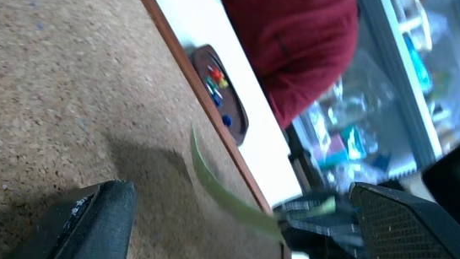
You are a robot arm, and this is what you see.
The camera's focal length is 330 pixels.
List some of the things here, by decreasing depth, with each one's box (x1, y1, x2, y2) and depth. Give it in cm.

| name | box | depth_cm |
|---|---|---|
| colorful push pin | [209, 68, 225, 83] | 29.5 |
| brown tray | [192, 45, 248, 146] | 28.3 |

